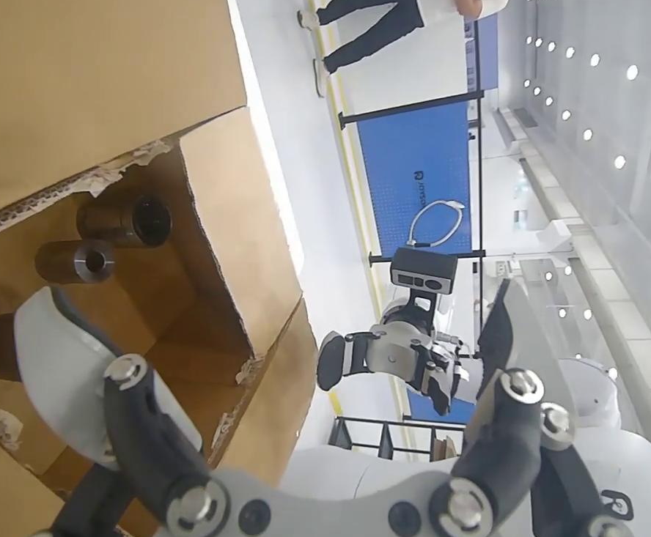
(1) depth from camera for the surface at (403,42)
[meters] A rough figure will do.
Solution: Around 2.5 m.
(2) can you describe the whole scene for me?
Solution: a gripper's two fingers are in the foreground, next to an open cardboard box with some dark metallic cylindrical parts inside. another robot gripper with a camera mounted on it is visible further back, in a bright white indoor space with blue panels and ceiling lights. the view is turned sideways, and a person in dark pants is partly visible at the top.
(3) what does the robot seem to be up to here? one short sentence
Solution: it looks like it's picking cylindrical parts out of a box or putting them in.
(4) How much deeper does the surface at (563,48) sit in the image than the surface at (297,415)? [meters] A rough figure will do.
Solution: Depth difference is 4.5 m.
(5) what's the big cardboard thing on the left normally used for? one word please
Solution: storage
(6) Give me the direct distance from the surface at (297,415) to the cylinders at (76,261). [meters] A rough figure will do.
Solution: Estimated: 0.3 m.
